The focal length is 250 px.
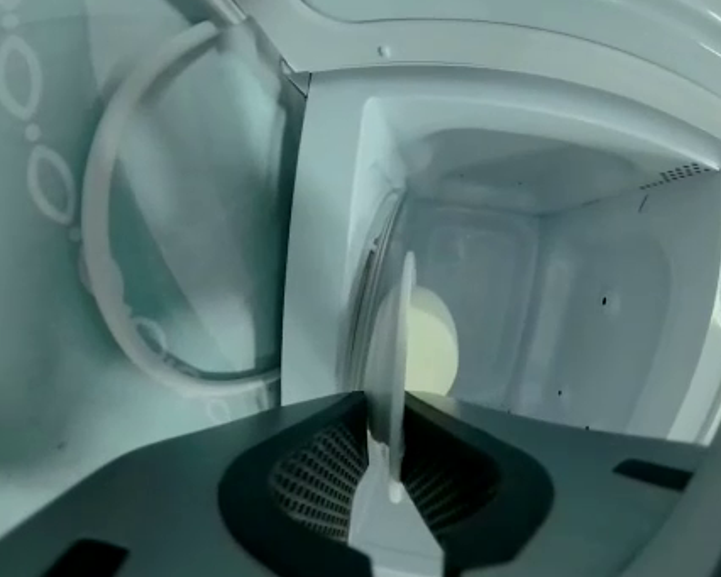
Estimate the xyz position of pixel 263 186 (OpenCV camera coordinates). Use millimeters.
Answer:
(-46, -47, 110)

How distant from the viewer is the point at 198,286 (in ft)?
0.30

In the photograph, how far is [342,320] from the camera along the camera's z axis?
114mm

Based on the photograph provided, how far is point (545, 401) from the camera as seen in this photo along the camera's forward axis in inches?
9.47

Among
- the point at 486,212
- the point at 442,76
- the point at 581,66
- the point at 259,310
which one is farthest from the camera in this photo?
the point at 486,212

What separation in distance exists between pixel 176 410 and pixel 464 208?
0.33 meters

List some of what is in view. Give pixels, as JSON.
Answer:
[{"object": "pale bun", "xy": [430, 351]}]

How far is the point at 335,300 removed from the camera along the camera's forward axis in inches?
4.35

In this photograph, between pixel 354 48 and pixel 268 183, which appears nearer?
pixel 354 48

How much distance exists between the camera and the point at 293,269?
0.11m

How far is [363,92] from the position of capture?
0.297ft

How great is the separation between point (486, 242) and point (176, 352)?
332 mm

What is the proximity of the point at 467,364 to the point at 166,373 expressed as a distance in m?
0.34

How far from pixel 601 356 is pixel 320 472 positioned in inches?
9.40

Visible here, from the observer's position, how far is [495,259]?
1.008 ft

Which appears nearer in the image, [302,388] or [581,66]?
[581,66]

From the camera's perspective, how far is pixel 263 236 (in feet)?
0.39

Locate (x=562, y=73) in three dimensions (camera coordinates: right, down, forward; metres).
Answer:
(0.070, -0.075, 0.056)
